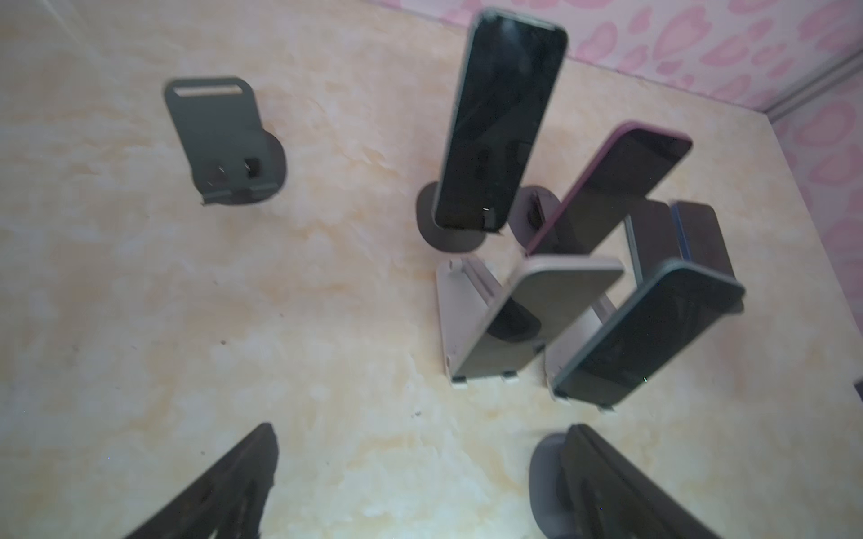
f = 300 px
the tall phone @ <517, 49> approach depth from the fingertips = 179 mm
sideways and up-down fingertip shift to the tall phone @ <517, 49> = Right: 68 mm / up: 120 mm
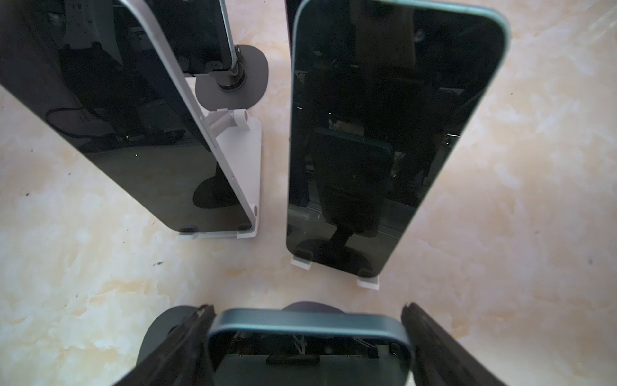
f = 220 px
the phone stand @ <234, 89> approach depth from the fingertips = 195 mm
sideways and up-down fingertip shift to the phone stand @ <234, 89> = Left: 75 mm / up: 77 mm
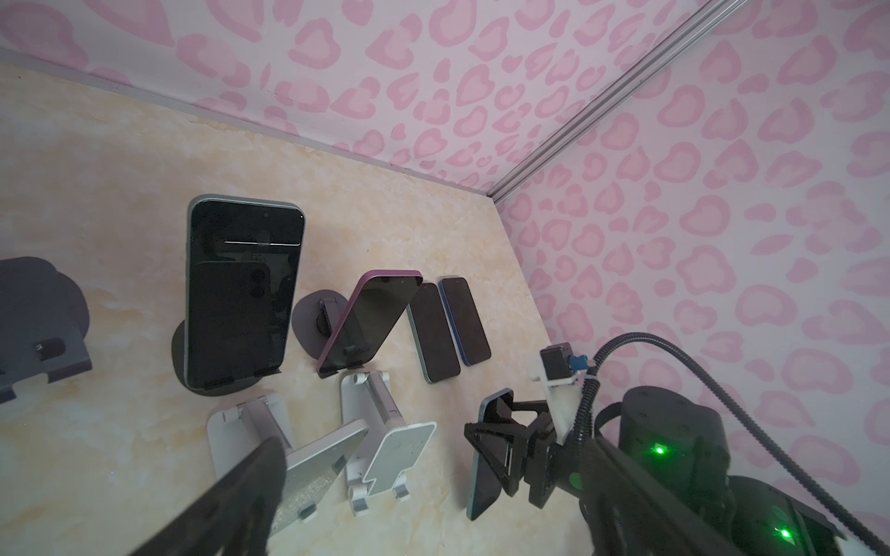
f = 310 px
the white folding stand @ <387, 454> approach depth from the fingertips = 136 mm
